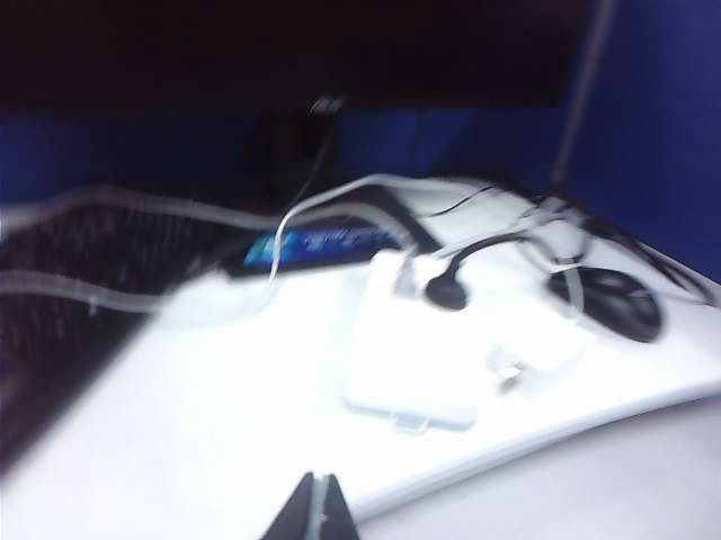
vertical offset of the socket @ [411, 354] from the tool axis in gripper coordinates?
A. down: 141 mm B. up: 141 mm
A
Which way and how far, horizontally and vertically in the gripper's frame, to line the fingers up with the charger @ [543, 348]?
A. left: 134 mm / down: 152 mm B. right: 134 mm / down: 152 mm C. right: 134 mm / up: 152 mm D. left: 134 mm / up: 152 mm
B
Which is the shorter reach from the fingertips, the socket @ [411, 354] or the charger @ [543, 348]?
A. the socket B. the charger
A
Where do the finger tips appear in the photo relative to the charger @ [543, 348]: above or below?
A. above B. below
B
